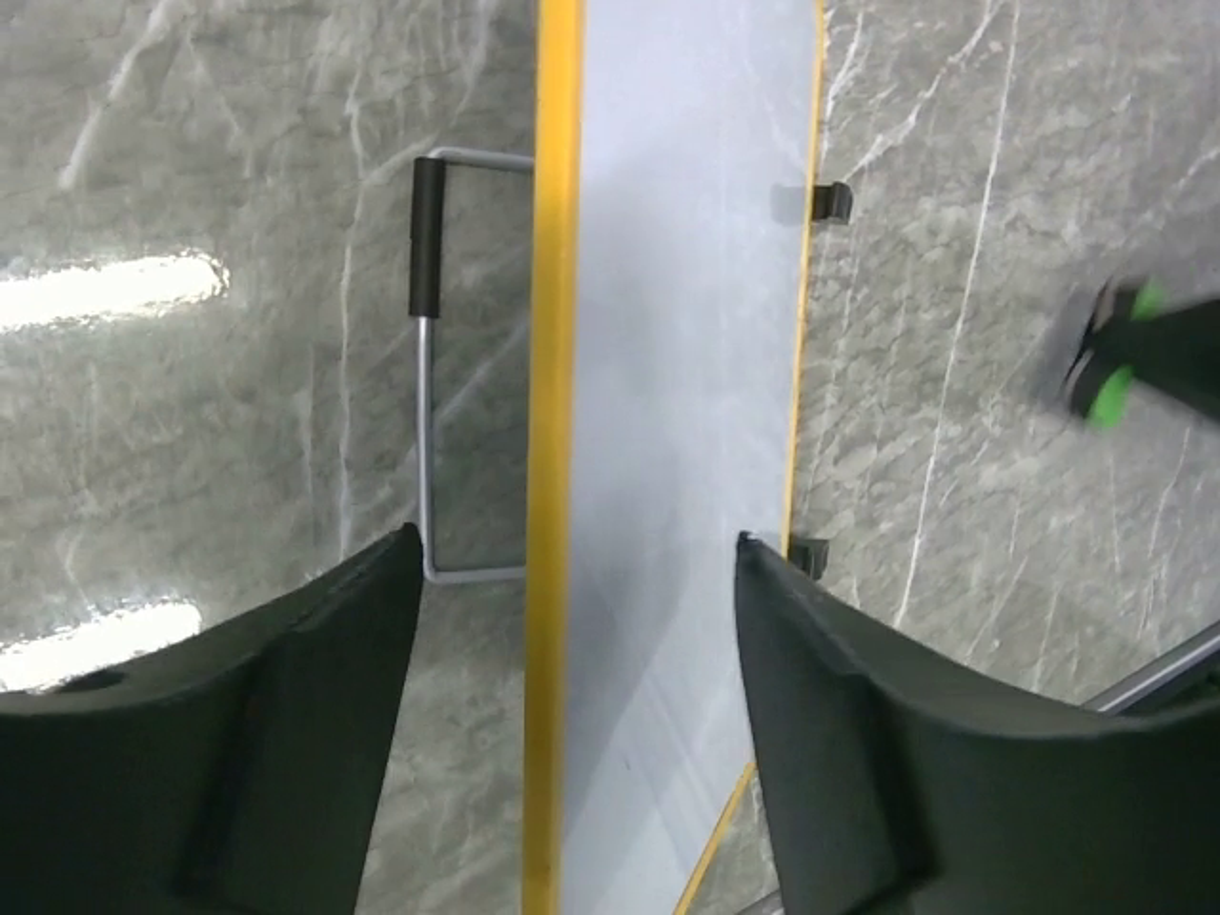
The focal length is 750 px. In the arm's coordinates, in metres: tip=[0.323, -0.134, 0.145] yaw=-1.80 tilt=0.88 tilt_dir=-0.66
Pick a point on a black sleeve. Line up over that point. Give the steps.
Black sleeve: at (427, 258)
Spot straight below the gripper: (577, 551)
Error right in the picture ~ -0.001 m
Error up in the picture ~ 0.076 m
Picture right, in the arm's axes = (cos(yaw), sin(yaw)) = (cos(-1.80), sin(-1.80)) = (-0.227, -0.974)
Picture up, in the arm's axes = (-sin(yaw), cos(yaw)) = (0.974, -0.227)
Move = error right * picture right + error up * picture up = -0.001 * (-0.227, -0.974) + 0.076 * (0.974, -0.227) = (0.074, -0.016) m
New position = tip + move = (0.323, -0.134) + (0.074, -0.016) = (0.397, -0.150) m
Distance to move = sqrt(0.074**2 + (-0.016)**2) = 0.076 m
Lined up before moving (within 0.02 m)? 0.076 >= 0.02, so no
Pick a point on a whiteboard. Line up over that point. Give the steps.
Whiteboard: at (679, 382)
Spot straight below the gripper: (577, 551)
Error right in the picture ~ 0.033 m
Error up in the picture ~ 0.034 m
Picture right, in the arm's axes = (cos(yaw), sin(yaw)) = (cos(-1.80), sin(-1.80)) = (-0.227, -0.974)
Picture up, in the arm's axes = (-sin(yaw), cos(yaw)) = (0.974, -0.227)
Move = error right * picture right + error up * picture up = 0.033 * (-0.227, -0.974) + 0.034 * (0.974, -0.227) = (0.026, -0.040) m
New position = tip + move = (0.323, -0.134) + (0.026, -0.040) = (0.349, -0.174) m
Distance to move = sqrt(0.026**2 + (-0.040)**2) = 0.048 m
Lined up before moving (within 0.02 m)? 0.048 >= 0.02, so no
